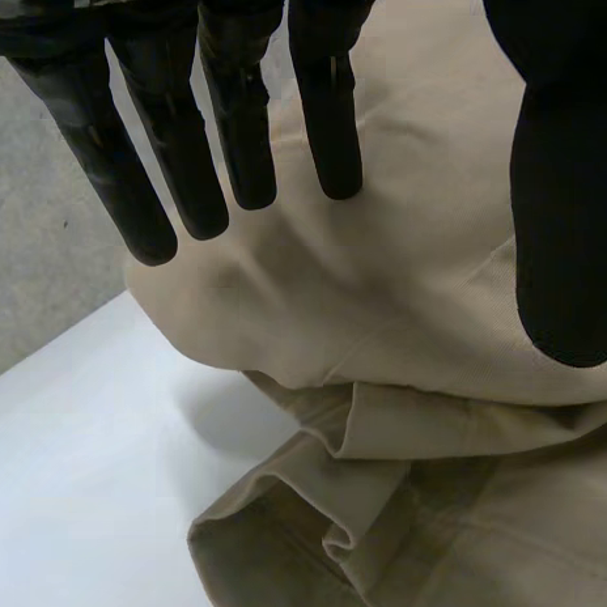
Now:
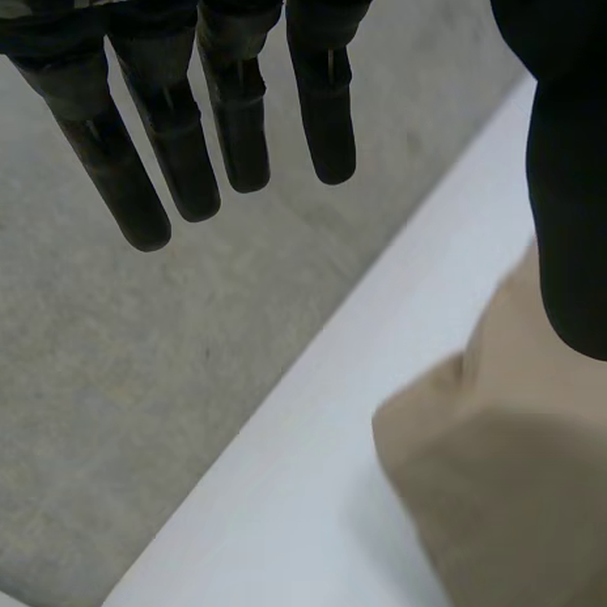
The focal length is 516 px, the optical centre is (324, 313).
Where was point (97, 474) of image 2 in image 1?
out of view
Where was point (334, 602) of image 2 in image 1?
[105, 467]
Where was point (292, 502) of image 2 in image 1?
[104, 378]
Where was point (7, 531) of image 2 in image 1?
out of view
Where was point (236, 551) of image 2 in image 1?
[26, 421]
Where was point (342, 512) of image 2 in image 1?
[150, 386]
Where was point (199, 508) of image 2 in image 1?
[7, 384]
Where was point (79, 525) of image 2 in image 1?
out of view
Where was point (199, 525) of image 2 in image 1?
[0, 399]
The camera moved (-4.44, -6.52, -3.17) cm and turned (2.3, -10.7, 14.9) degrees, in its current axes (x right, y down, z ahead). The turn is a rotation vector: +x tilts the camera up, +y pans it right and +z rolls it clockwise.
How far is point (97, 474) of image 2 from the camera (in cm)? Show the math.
Same point in image 1: out of view, so can't triangulate
Depth by eye ≈ 62.4 cm
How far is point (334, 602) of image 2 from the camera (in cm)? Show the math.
Same point in image 1: (105, 467)
Lens distortion: small
With the camera's turn undone = (105, 467) rotated by (-2.3, 10.7, -14.9) degrees = (255, 518)
Shift in y = 518 − 602 = -84 px
Pixels from centre = 518 − 313 = 205 px
Depth = (focal length × move down − pixels from centre × move ahead) ÷ shift = (516 × (-6.52) − 205 × (-3.17)) ÷ (-84) = (-3364.32 − (-649.85)) ÷ (-84) = -2714.47 ÷ (-84) = 32.3 cm
